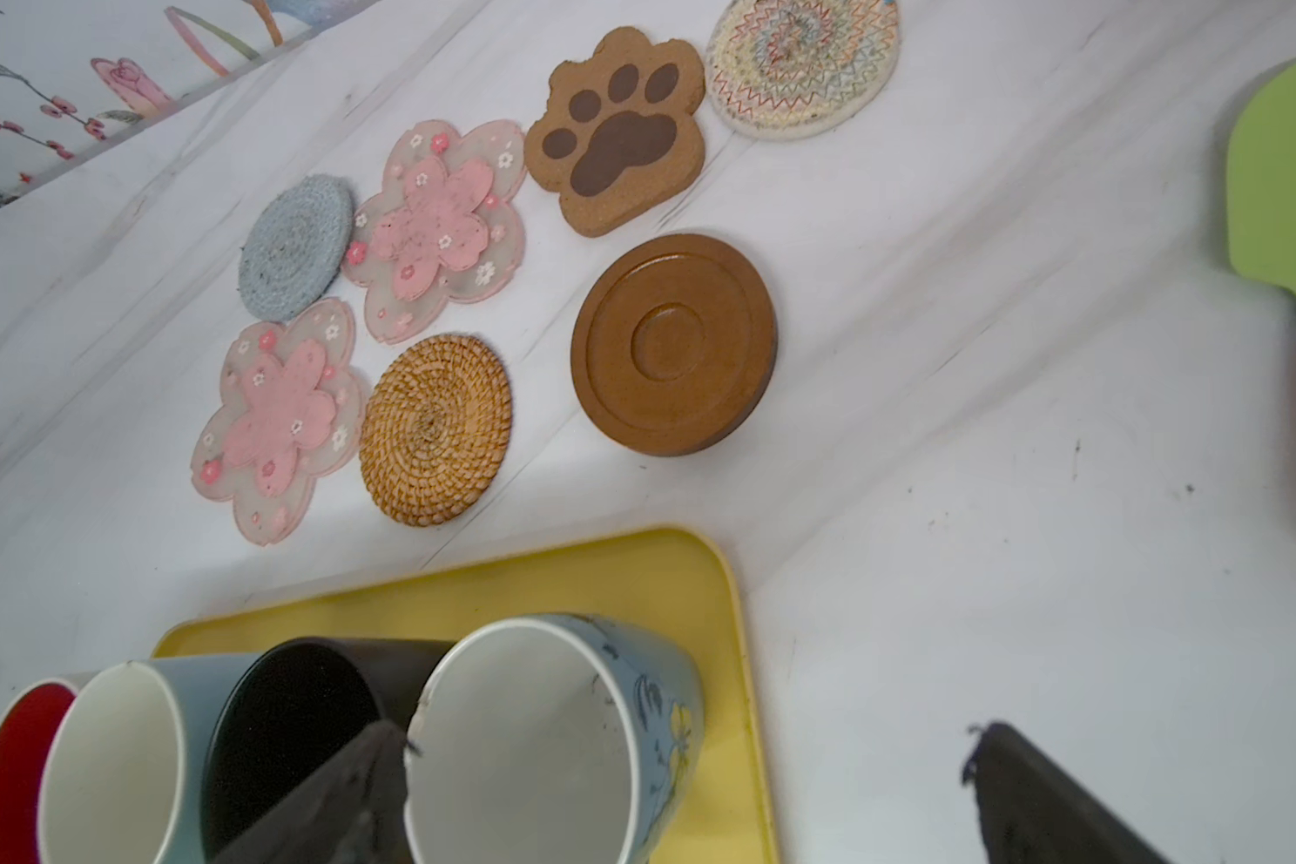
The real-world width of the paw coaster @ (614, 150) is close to 11.2 cm.
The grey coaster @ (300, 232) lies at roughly 42.0 cm from the camera.
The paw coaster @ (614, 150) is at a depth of 33.9 cm.
